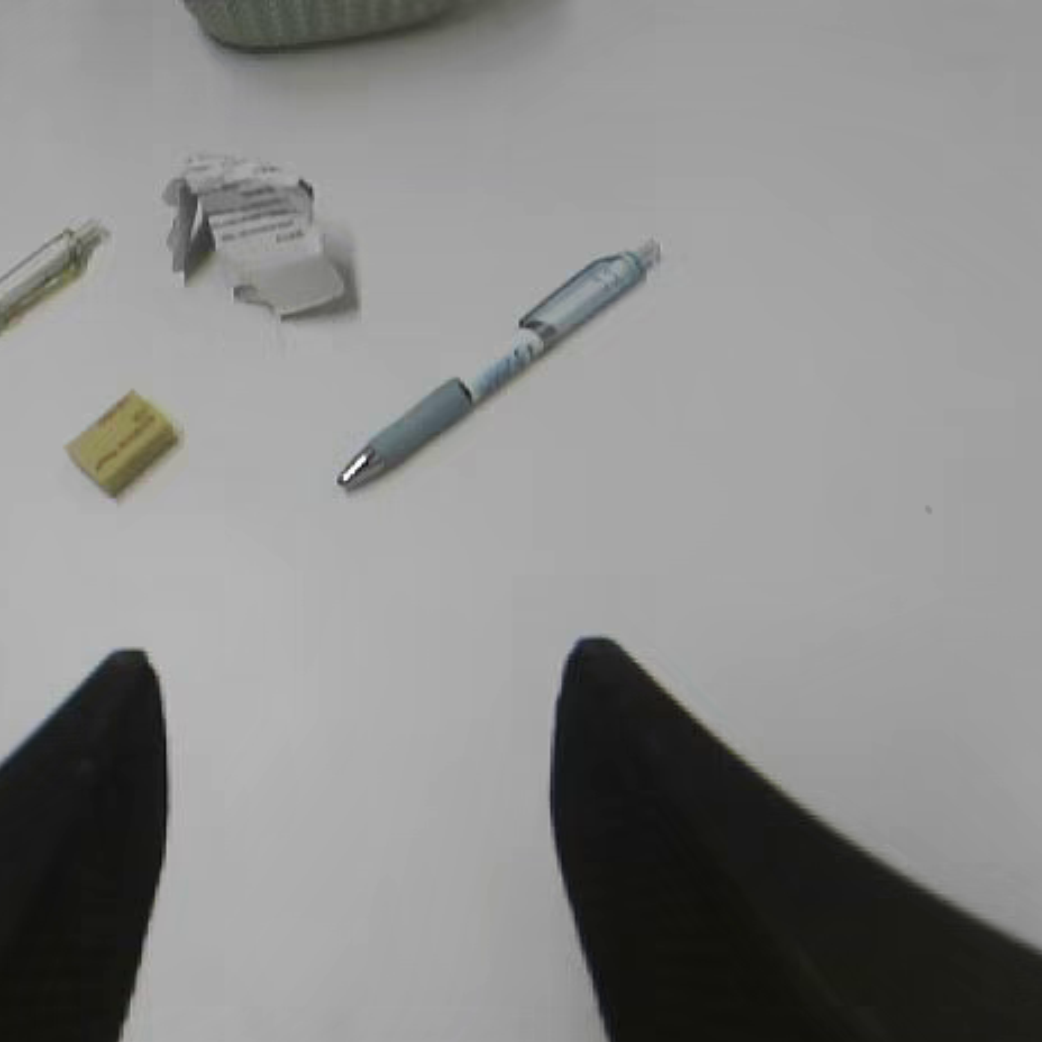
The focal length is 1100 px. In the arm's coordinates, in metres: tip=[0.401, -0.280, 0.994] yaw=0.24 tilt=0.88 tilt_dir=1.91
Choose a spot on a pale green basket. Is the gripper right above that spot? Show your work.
Pale green basket: at (241, 32)
Where the gripper would land: (442, 910)
Gap right in the image ≈ -0.066 m
Gap up in the image ≈ 0.337 m
Image right, in the arm's axes = (cos(yaw), sin(yaw)) = (cos(0.24), sin(0.24)) = (0.971, 0.238)
Image up, in the arm's axes = (-sin(yaw), cos(yaw)) = (-0.238, 0.971)
Move = gap right × image right + gap up × image up = -0.066 × (0.971, 0.238) + 0.337 × (-0.238, 0.971) = (-0.144, 0.312) m
New position = tip + move = (0.401, -0.280) + (-0.144, 0.312) = (0.257, 0.032) m
Distance to move = √((-0.144)² + 0.312²) = 0.344 m
Lined up (within 0.02 m)? 0.344 ≥ 0.02, so no
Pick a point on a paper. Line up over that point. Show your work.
Paper: at (257, 203)
Where the gripper would land: (442, 910)
Gap right in the image ≈ -0.053 m
Gap up in the image ≈ 0.231 m
Image right, in the arm's axes = (cos(yaw), sin(yaw)) = (cos(0.24), sin(0.24)) = (0.971, 0.238)
Image up, in the arm's axes = (-sin(yaw), cos(yaw)) = (-0.238, 0.971)
Move = gap right × image right + gap up × image up = -0.053 × (0.971, 0.238) + 0.231 × (-0.238, 0.971) = (-0.106, 0.212) m
New position = tip + move = (0.401, -0.280) + (-0.106, 0.212) = (0.295, -0.068) m
Distance to move = √((-0.106)² + 0.212²) = 0.237 m
Lined up already (within 0.02 m)? 0.237 ≥ 0.02, so no
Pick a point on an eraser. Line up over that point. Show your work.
Eraser: at (131, 436)
Where the gripper would land: (442, 910)
Gap right in the image ≈ -0.098 m
Gap up in the image ≈ 0.153 m
Image right, in the arm's axes = (cos(yaw), sin(yaw)) = (cos(0.24), sin(0.24)) = (0.971, 0.238)
Image up, in the arm's axes = (-sin(yaw), cos(yaw)) = (-0.238, 0.971)
Move = gap right × image right + gap up × image up = -0.098 × (0.971, 0.238) + 0.153 × (-0.238, 0.971) = (-0.132, 0.125) m
New position = tip + move = (0.401, -0.280) + (-0.132, 0.125) = (0.269, -0.155) m
Distance to move = √((-0.132)² + 0.125²) = 0.182 m
Lined up already (within 0.02 m)? 0.182 ≥ 0.02, so no
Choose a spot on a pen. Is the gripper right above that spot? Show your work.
Pen: at (605, 279)
Where the gripper would land: (442, 910)
Gap right in the image ≈ 0.067 m
Gap up in the image ≈ 0.207 m
Image right, in the arm's axes = (cos(yaw), sin(yaw)) = (cos(0.24), sin(0.24)) = (0.971, 0.238)
Image up, in the arm's axes = (-sin(yaw), cos(yaw)) = (-0.238, 0.971)
Move = gap right × image right + gap up × image up = 0.067 × (0.971, 0.238) + 0.207 × (-0.238, 0.971) = (0.016, 0.217) m
New position = tip + move = (0.401, -0.280) + (0.016, 0.217) = (0.417, -0.063) m
Distance to move = √(0.016² + 0.217²) = 0.218 m
Lined up (within 0.02 m)? 0.218 ≥ 0.02, so no
